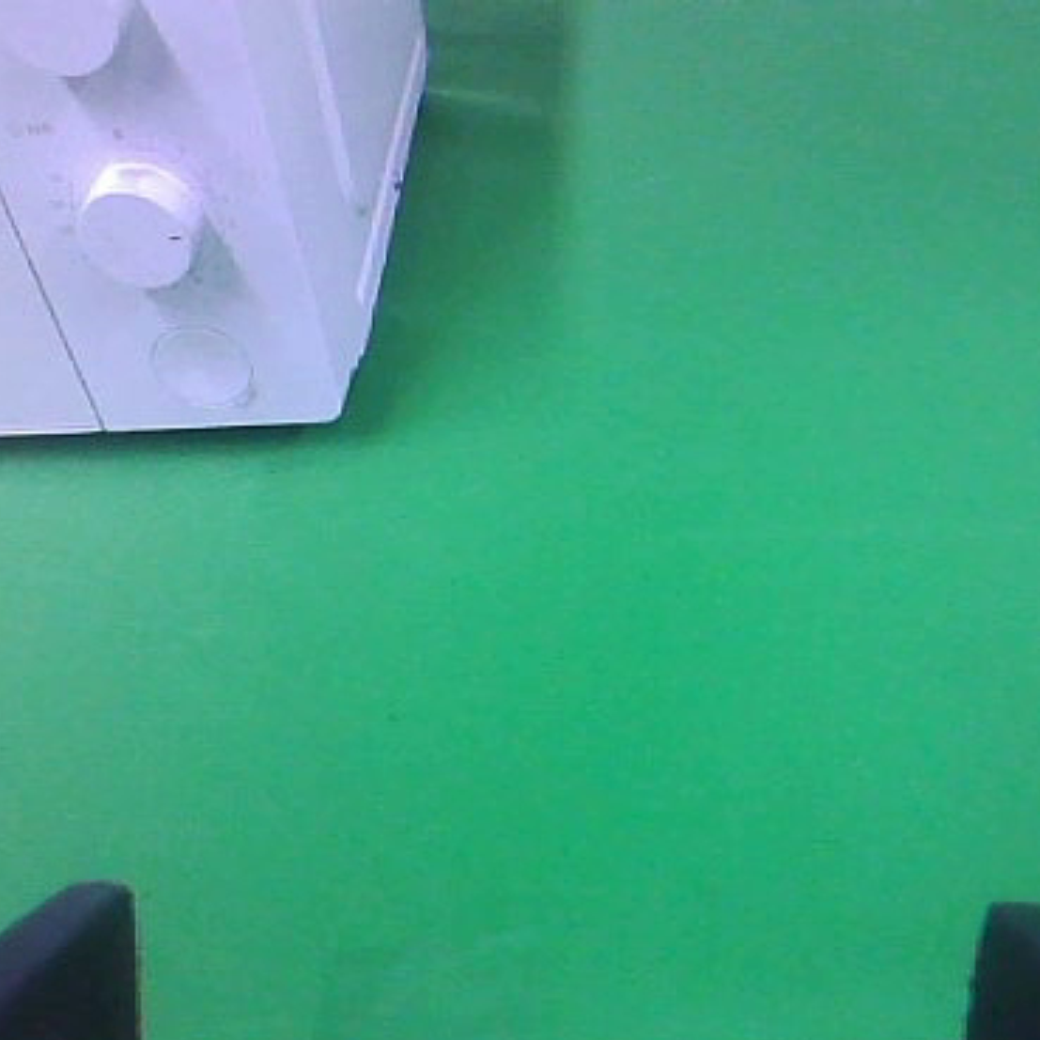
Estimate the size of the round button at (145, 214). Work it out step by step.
Actual size ~ 3.8 cm
Endpoints: (115, 276), (168, 170)
Size in the image = sqrt((168 - 115)**2 + (276 - 170)**2) = 119 px
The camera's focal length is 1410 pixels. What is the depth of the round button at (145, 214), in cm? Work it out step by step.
Distance = focal length * actual size / size in the image = 1410 * 3.8 / 119 = 45.0 cm
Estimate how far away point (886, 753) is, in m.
0.431
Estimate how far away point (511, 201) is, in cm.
63.7
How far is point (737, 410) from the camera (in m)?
0.536
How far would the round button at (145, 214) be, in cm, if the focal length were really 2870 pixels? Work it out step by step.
Distance = focal length * actual size / size in the image = 2870 * 3.8 / 119 = 91.6 cm
